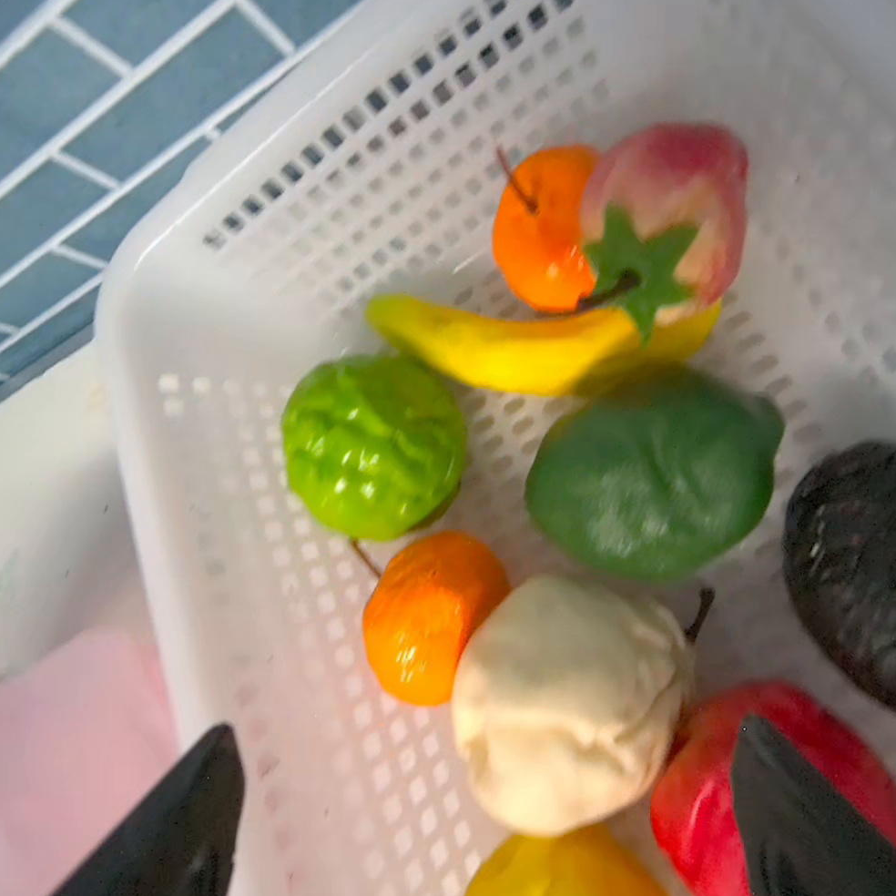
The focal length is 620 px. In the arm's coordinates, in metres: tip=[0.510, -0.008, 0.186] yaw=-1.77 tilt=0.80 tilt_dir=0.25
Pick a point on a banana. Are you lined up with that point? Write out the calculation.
Banana: at (514, 345)
Going straight down, the gripper lands at: (611, 651)
Gap right in the picture ≈ -0.036 m
Gap up in the picture ≈ 0.102 m
Picture right, in the arm's axes = (cos(yaw), sin(yaw)) = (cos(-1.77), sin(-1.77)) = (-0.198, -0.980)
Picture up, in the arm's axes = (-sin(yaw), cos(yaw)) = (0.980, -0.198)
Move = gap right × picture right + gap up × picture up = -0.036 × (-0.198, -0.980) + 0.102 × (0.980, -0.198) = (0.107, 0.015) m
New position = tip + move = (0.510, -0.008) + (0.107, 0.015) = (0.617, 0.007) m
Distance to move = √(0.107² + 0.015²) = 0.108 m
Lined up (within 0.02 m)? 0.108 ≥ 0.02, so no
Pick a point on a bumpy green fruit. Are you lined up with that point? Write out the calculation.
Bumpy green fruit: at (373, 445)
Going straight down, the gripper lands at: (611, 651)
Gap right in the picture ≈ -0.081 m
Gap up in the picture ≈ 0.063 m
Picture right, in the arm's axes = (cos(yaw), sin(yaw)) = (cos(-1.77), sin(-1.77)) = (-0.198, -0.980)
Picture up, in the arm's axes = (-sin(yaw), cos(yaw)) = (0.980, -0.198)
Move = gap right × picture right + gap up × picture up = -0.081 × (-0.198, -0.980) + 0.063 × (0.980, -0.198) = (0.078, 0.067) m
New position = tip + move = (0.510, -0.008) + (0.078, 0.067) = (0.588, 0.059) m
Distance to move = √(0.078² + 0.067²) = 0.103 m
Lined up (within 0.02 m)? 0.103 ≥ 0.02, so no
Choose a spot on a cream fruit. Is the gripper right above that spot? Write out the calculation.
Cream fruit: at (572, 700)
Going straight down, the gripper lands at: (611, 651)
Gap right in the picture ≈ -0.010 m
Gap up in the picture ≈ -0.012 m
Picture right, in the arm's axes = (cos(yaw), sin(yaw)) = (cos(-1.77), sin(-1.77)) = (-0.198, -0.980)
Picture up, in the arm's axes = (-sin(yaw), cos(yaw)) = (0.980, -0.198)
Move = gap right × picture right + gap up × picture up = -0.010 × (-0.198, -0.980) + (-0.012) × (0.980, -0.198) = (-0.010, 0.012) m
New position = tip + move = (0.510, -0.008) + (-0.010, 0.012) = (0.500, 0.004) m
Distance to move = √((-0.010)² + 0.012²) = 0.016 m
Lined up (within 0.02 m)? 0.016 < 0.02, so yes
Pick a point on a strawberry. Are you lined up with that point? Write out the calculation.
Strawberry: at (677, 199)
Going straight down, the gripper lands at: (611, 651)
Gap right in the picture ≈ 0.032 m
Gap up in the picture ≈ 0.121 m
Picture right, in the arm's axes = (cos(yaw), sin(yaw)) = (cos(-1.77), sin(-1.77)) = (-0.198, -0.980)
Picture up, in the arm's axes = (-sin(yaw), cos(yaw)) = (0.980, -0.198)
Move = gap right × picture right + gap up × picture up = 0.032 × (-0.198, -0.980) + 0.121 × (0.980, -0.198) = (0.112, -0.055) m
New position = tip + move = (0.510, -0.008) + (0.112, -0.055) = (0.622, -0.063) m
Distance to move = √(0.112² + (-0.055)²) = 0.125 m
Lined up (within 0.02 m)? 0.125 ≥ 0.02, so no
